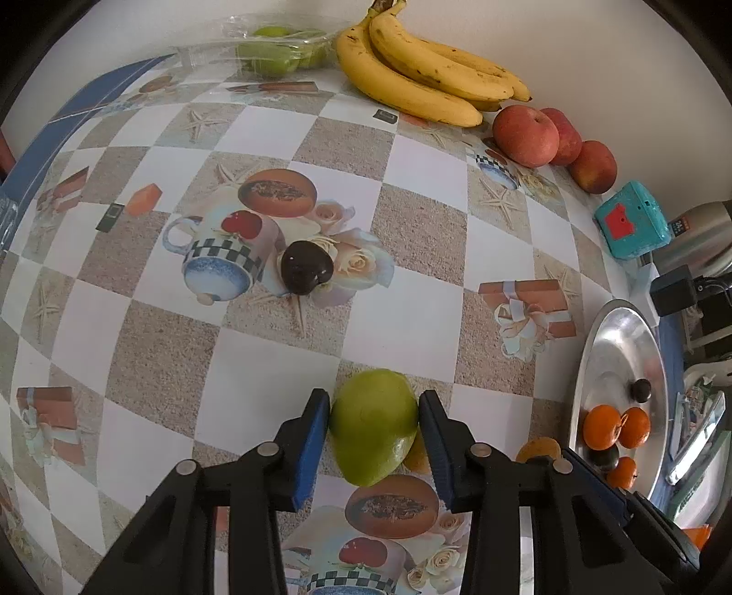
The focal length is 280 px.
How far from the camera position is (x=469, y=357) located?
0.160 metres

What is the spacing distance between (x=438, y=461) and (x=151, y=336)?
153 millimetres

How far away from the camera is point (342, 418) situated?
0.356ft

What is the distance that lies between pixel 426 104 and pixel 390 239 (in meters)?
0.154

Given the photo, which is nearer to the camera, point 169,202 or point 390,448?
point 390,448

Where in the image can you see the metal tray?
(617,338)

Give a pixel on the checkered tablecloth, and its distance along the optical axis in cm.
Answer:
[256,348], 13.4 cm

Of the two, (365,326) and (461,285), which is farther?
(461,285)

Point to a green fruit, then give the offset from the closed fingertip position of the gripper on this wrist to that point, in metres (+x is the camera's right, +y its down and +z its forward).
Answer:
(373, 425), offset (0.001, 0.005, -0.027)

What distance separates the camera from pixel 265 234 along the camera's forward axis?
0.495ft

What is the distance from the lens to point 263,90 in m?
0.185

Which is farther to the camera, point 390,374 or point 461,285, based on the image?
point 461,285

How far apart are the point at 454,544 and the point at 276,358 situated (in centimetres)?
15.2

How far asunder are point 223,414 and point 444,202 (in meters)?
0.195

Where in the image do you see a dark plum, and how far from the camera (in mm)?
(304, 266), 131 mm

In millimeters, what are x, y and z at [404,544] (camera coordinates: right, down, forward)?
(19, 124, 120)

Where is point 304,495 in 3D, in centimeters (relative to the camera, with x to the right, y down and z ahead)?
(-1.9, 5.1, 7.0)

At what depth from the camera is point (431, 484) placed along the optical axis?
0.442 ft

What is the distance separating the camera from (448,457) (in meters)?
0.075

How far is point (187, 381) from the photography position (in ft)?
0.394

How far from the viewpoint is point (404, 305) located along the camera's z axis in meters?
0.159
